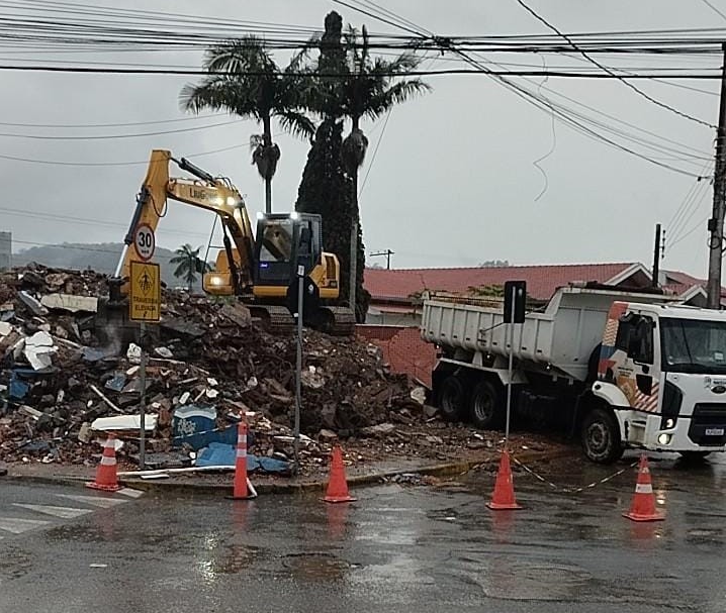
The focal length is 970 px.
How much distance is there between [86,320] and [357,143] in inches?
658

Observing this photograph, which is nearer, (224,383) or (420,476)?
(420,476)

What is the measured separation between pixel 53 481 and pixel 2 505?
1766 mm

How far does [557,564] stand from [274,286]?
1758cm

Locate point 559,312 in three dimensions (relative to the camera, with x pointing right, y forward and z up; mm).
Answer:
(3657, 18063, -113)

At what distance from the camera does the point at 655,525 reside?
1148 centimetres

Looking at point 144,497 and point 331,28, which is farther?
point 331,28

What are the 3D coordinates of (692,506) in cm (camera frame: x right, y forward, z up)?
(444, 1309, -270)

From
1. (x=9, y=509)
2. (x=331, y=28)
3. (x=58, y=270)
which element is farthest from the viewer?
(x=331, y=28)

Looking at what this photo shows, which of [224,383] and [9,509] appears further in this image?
[224,383]

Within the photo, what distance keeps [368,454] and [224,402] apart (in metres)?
2.57

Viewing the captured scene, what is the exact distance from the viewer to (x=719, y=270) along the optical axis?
2327 cm

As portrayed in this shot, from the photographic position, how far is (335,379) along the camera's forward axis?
20281mm

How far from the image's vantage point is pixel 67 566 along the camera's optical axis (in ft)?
27.7

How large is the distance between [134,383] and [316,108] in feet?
69.4

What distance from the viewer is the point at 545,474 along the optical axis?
52.2 ft

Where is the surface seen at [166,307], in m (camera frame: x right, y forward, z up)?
(-4.57, 22.58, -0.02)

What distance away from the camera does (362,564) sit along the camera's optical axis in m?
8.81

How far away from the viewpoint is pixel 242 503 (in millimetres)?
12266

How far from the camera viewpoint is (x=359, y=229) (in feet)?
125

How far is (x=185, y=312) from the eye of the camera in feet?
73.5

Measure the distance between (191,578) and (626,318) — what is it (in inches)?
413

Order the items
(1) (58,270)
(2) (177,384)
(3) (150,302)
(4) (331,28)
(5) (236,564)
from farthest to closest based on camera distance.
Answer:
(4) (331,28) → (1) (58,270) → (2) (177,384) → (3) (150,302) → (5) (236,564)
